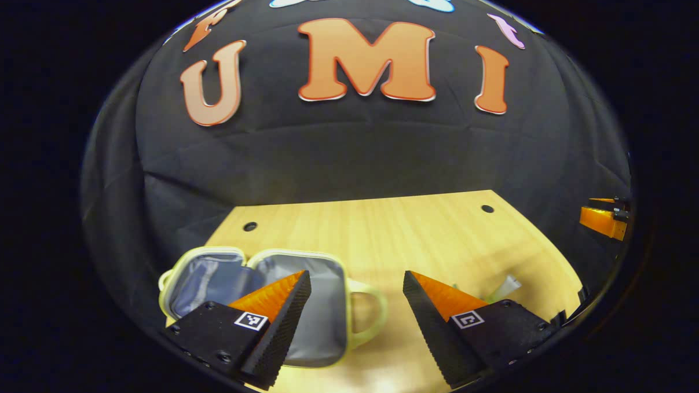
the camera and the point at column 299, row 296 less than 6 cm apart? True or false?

false

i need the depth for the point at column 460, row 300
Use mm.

84 mm

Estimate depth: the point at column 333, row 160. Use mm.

554 mm

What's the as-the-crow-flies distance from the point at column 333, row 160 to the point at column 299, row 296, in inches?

19.1 in

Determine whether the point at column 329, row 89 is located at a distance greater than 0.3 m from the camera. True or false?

true

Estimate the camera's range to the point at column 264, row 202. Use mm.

652 mm

